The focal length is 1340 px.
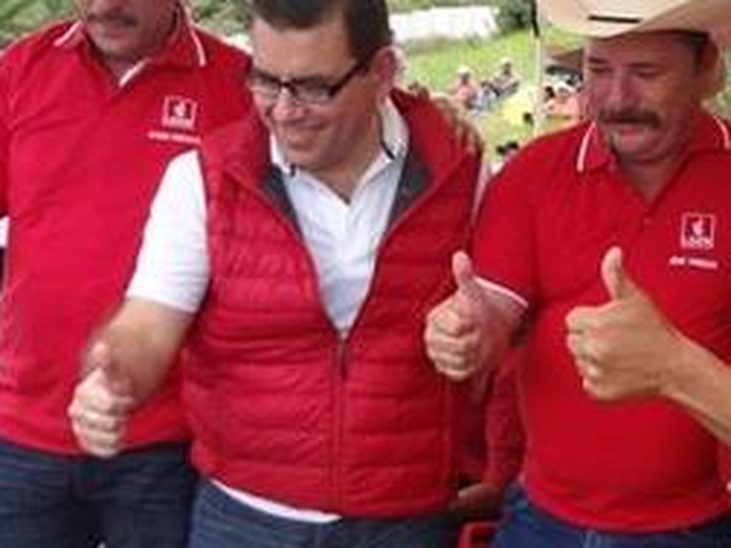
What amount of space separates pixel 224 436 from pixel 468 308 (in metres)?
0.51

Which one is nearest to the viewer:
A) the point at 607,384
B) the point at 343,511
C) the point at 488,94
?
the point at 607,384

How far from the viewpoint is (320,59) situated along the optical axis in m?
2.16

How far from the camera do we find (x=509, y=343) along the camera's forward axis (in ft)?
7.60

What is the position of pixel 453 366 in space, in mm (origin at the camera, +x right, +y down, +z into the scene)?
(135, 142, 2046)

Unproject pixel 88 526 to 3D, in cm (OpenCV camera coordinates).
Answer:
(-54, 50, 268)

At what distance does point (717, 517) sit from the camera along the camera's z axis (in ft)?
7.38

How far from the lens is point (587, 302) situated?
2258 millimetres

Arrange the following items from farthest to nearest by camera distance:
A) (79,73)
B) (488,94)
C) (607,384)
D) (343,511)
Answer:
(488,94) → (79,73) → (343,511) → (607,384)

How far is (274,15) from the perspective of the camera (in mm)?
2175

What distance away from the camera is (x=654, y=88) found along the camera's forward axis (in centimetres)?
231

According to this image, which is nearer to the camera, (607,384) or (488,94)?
(607,384)

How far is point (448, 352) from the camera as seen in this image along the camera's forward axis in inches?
80.0

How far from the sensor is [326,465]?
2211mm

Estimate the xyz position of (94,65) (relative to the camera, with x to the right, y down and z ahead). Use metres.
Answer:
(-0.50, -0.39, 2.64)

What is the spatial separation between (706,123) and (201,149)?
2.89 ft

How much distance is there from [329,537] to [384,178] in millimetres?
612

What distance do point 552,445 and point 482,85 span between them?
73.9 ft

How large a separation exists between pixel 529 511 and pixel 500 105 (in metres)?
19.3

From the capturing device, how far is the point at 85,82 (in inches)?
103

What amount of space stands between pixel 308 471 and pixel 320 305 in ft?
0.90

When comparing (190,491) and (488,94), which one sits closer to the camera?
(190,491)

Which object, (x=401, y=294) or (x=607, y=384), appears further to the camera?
(x=401, y=294)
